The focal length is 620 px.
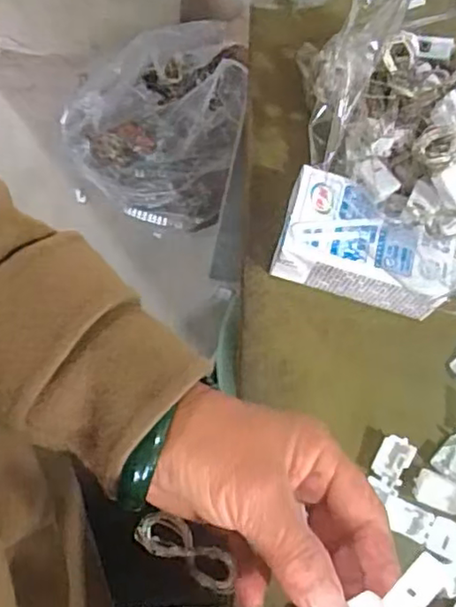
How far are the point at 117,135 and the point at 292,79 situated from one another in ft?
2.147

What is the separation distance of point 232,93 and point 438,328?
88.0cm

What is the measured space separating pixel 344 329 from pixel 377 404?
52 mm

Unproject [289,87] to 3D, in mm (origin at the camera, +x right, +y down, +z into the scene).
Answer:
(46, -161, 464)

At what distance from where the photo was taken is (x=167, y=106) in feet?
3.622

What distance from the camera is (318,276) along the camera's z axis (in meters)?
0.397

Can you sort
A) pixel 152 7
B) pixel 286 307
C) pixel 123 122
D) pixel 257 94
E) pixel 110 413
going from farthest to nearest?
pixel 152 7 → pixel 123 122 → pixel 257 94 → pixel 286 307 → pixel 110 413

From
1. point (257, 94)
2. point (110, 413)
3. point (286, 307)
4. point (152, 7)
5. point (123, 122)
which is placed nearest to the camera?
point (110, 413)

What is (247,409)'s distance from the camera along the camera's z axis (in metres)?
0.271

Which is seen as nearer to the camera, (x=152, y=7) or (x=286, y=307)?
(x=286, y=307)

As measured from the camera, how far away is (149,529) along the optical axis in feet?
0.983

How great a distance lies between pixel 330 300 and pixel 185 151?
0.725m

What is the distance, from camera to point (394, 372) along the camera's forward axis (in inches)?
15.75

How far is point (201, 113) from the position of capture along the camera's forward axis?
3.672ft

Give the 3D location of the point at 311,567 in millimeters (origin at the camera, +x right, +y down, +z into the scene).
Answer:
(33, 104, 243)

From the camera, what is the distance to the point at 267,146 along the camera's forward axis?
450mm

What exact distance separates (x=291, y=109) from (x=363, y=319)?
0.168 metres

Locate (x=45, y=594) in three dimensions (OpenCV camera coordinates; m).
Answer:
(-0.107, 0.170, 0.360)

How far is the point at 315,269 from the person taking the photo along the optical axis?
0.389 m

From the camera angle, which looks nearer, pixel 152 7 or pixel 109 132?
pixel 109 132

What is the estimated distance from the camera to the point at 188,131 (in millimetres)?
1110

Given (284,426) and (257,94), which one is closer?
(284,426)

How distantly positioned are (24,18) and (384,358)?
1.065m
